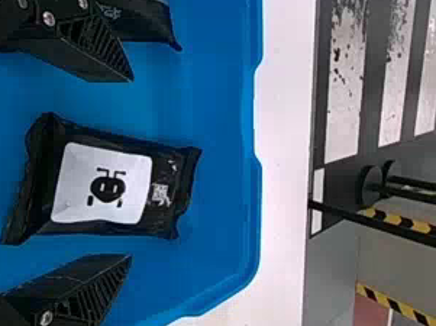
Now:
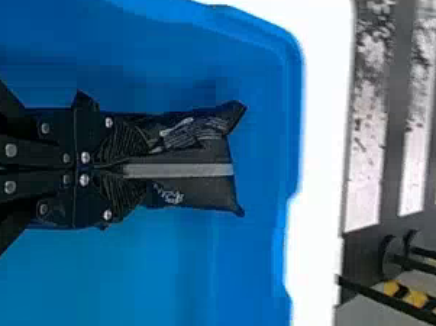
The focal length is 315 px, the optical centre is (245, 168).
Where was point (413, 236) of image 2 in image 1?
[390, 166]
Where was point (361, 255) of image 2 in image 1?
[341, 185]
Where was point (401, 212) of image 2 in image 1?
[380, 143]
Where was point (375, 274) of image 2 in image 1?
[355, 202]
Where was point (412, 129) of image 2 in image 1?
[391, 59]
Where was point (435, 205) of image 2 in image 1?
[413, 136]
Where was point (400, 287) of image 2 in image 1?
[378, 212]
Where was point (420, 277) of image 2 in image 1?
[397, 202]
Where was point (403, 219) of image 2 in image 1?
[381, 150]
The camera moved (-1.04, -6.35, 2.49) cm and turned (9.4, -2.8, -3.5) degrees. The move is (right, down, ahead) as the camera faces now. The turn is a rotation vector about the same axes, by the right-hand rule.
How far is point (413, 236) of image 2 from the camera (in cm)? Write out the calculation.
In image 1: (390, 166)
Lens distortion: small
Without the rotation = (390, 166) rotated by (-9.4, 2.8, 3.5) degrees = (410, 228)
Parallax in y = 228 − 236 = -8 px, too small to triangulate
Estimated depth ≈ 242.9 cm
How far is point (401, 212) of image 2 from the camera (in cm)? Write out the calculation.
In image 1: (380, 143)
Lens distortion: small
Without the rotation = (380, 143) rotated by (-9.4, 2.8, 3.5) degrees = (399, 204)
Parallax in y = 204 − 212 = -8 px, too small to triangulate
Estimated depth ≈ 231.2 cm
